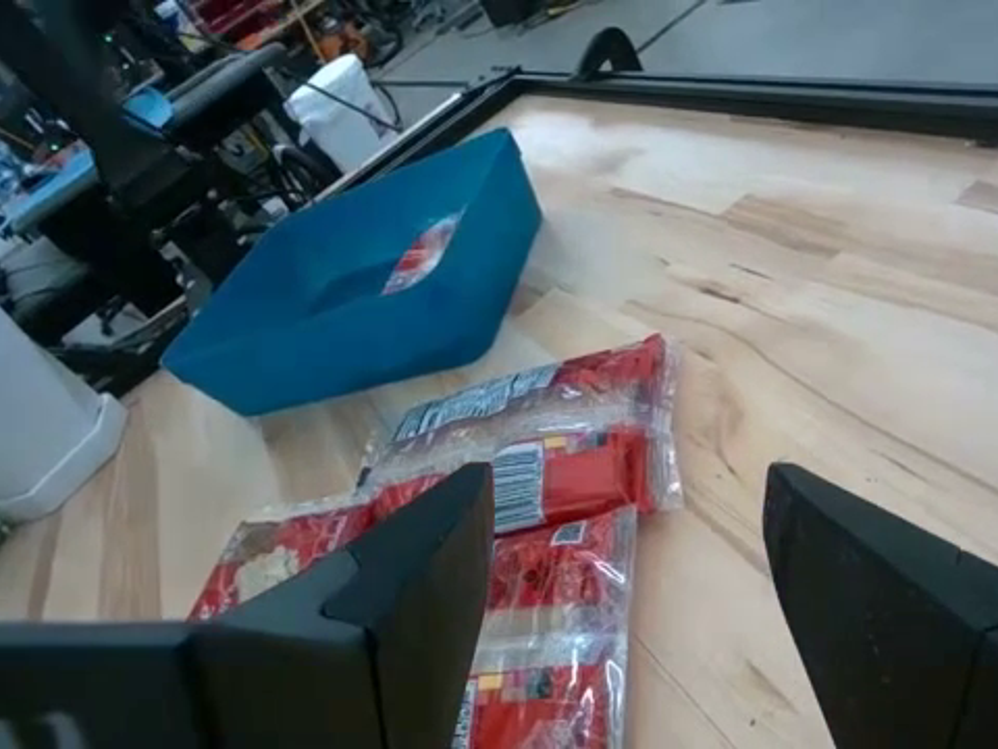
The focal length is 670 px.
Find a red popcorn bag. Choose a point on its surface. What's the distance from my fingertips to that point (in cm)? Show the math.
Where the fingertips would meet: pixel (630, 494), depth ≈ 10.9 cm
Red popcorn bag: pixel (285, 537), depth ≈ 32.8 cm
Ahead = object depth - fingertip depth = 32.8 - 10.9 = 21.9 cm
Right of the fingertips ≈ -14.8 cm
Down from the fingertips ≈ 5.9 cm
Distance = sqrt(ahead^2 + right^2 + down^2) = sqrt(21.9^2 + (-14.8)^2 + 5.9^2) = 27.1 cm
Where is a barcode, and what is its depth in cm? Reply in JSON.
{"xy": [516, 465], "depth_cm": 29.0}
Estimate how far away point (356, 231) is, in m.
0.569
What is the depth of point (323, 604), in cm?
6.1
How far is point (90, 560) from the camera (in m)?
0.463
